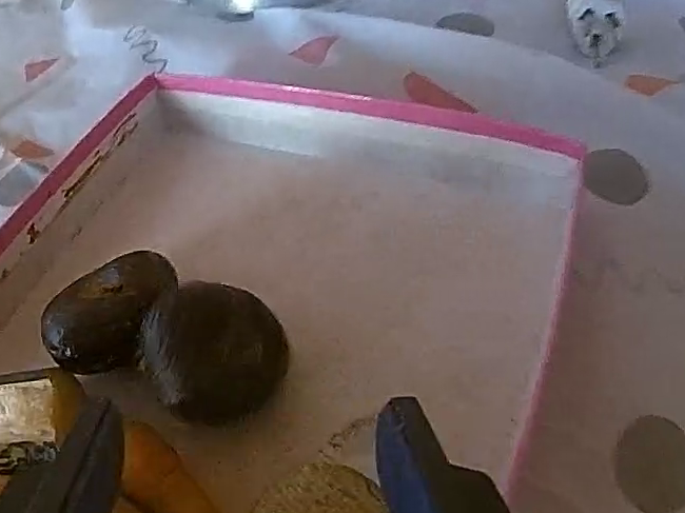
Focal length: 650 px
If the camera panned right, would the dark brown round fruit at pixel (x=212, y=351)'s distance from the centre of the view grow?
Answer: yes
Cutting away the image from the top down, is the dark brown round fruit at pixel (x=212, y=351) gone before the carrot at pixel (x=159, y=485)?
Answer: yes
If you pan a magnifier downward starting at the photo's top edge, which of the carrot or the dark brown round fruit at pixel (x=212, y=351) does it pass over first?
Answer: the dark brown round fruit
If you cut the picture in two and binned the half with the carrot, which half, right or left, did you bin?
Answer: left
